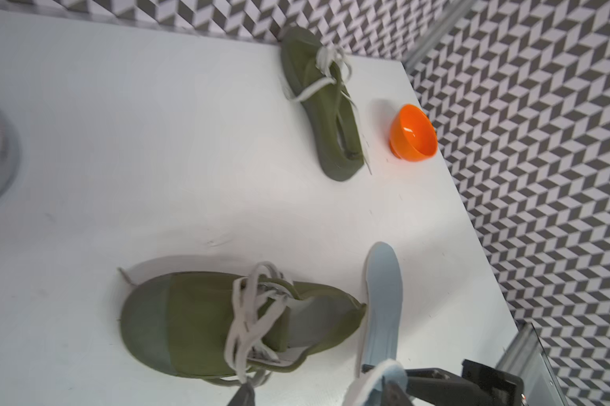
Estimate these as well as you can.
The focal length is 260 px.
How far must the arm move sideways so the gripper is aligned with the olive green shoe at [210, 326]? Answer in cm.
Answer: left 7.8
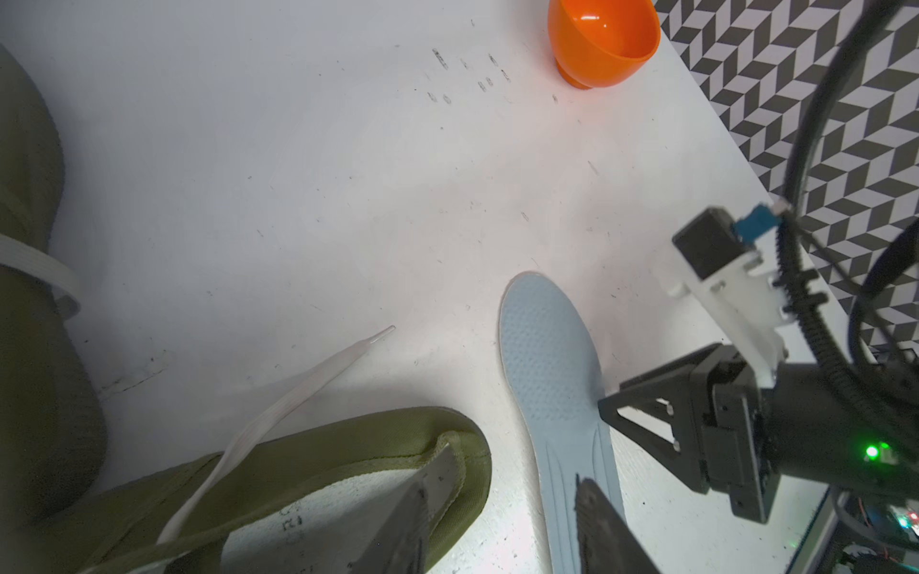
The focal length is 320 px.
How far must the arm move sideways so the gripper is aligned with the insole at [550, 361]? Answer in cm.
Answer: right 6.1
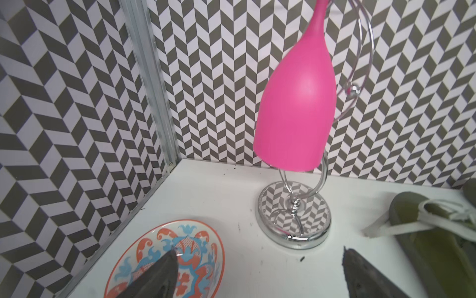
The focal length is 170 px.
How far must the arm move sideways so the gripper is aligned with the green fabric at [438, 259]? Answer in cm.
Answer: right 27.7
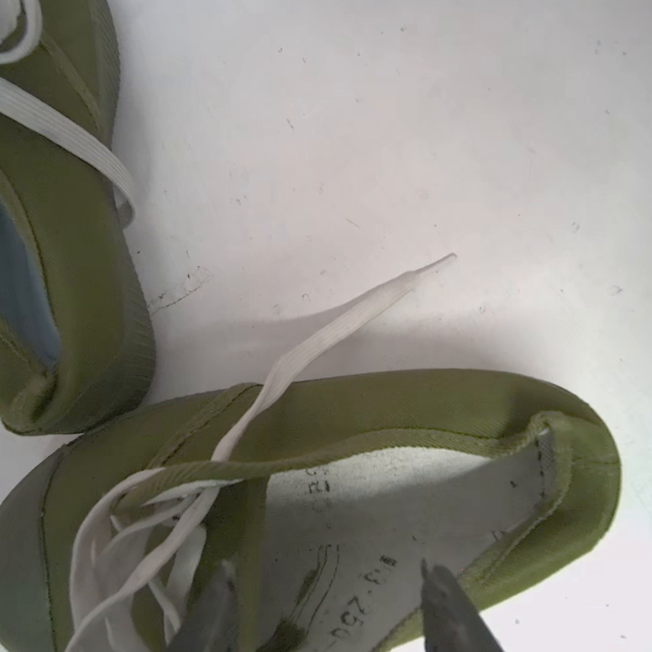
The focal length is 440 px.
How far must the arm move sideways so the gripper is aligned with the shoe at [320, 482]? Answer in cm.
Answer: right 1.3
